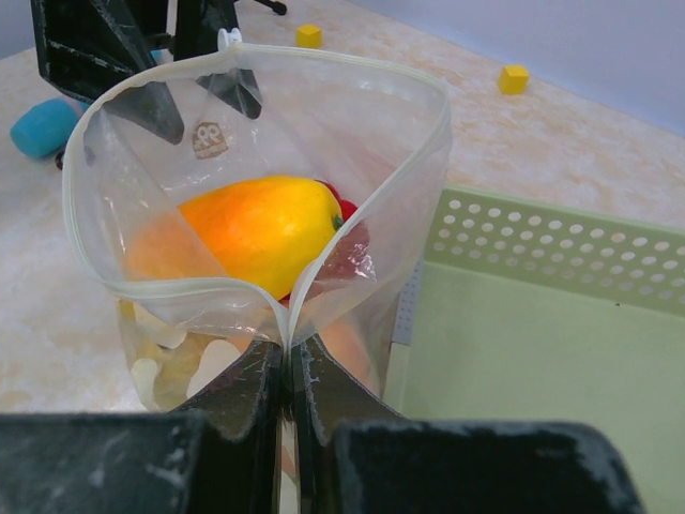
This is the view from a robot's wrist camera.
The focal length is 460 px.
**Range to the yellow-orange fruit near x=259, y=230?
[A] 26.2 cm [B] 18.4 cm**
B

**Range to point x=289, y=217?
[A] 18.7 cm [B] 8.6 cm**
A

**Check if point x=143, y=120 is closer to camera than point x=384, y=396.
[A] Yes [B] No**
A

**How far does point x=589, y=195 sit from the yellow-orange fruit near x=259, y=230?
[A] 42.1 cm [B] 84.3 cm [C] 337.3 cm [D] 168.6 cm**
A

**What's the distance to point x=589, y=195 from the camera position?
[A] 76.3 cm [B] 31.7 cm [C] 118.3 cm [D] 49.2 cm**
D

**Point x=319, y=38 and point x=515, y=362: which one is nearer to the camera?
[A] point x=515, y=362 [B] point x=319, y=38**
A

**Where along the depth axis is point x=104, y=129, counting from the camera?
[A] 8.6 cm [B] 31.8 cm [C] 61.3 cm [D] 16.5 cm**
D

